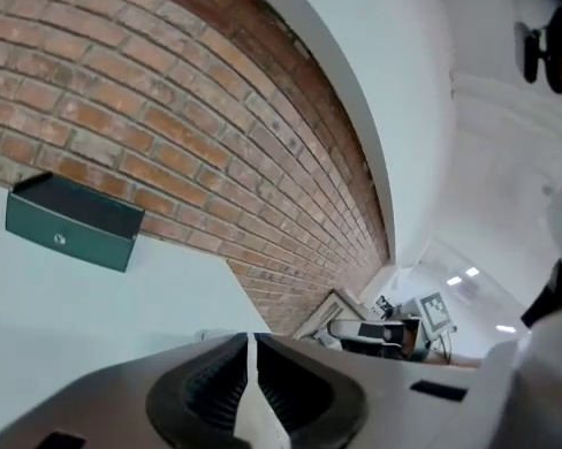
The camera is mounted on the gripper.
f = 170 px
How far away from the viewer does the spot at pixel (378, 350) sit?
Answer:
19.3 centimeters
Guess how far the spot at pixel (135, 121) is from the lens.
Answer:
27.5 centimeters
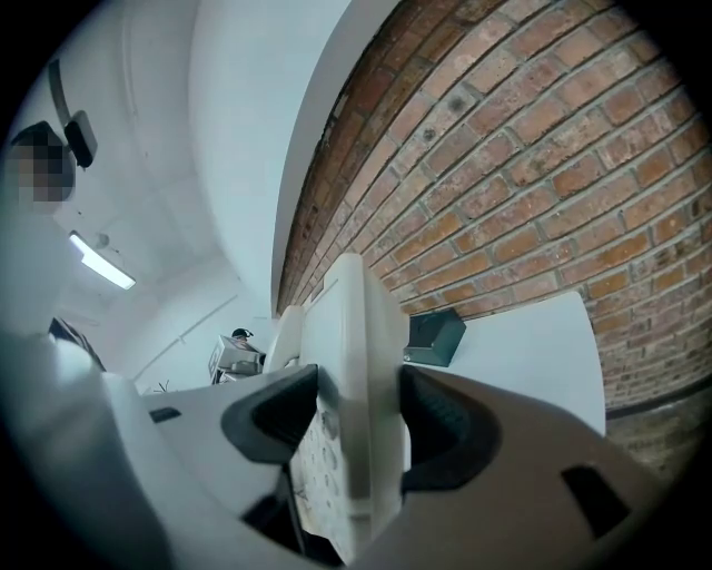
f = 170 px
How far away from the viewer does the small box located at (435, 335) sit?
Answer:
39.8 centimeters
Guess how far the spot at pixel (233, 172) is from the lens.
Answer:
60.6 centimeters
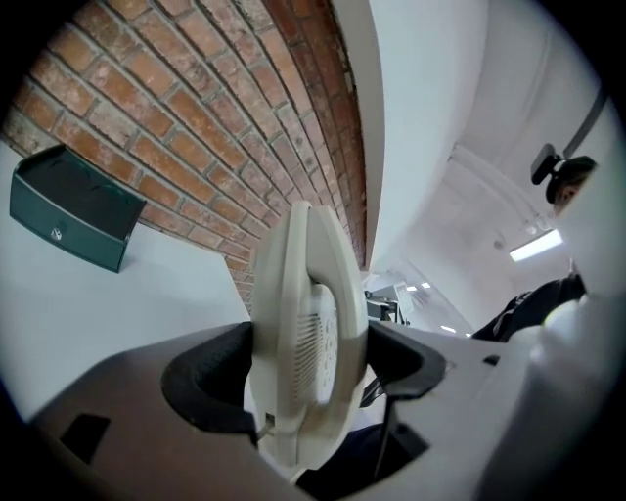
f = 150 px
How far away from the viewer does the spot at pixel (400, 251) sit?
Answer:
288.6 centimeters
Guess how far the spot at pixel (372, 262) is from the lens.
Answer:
203.2 centimeters
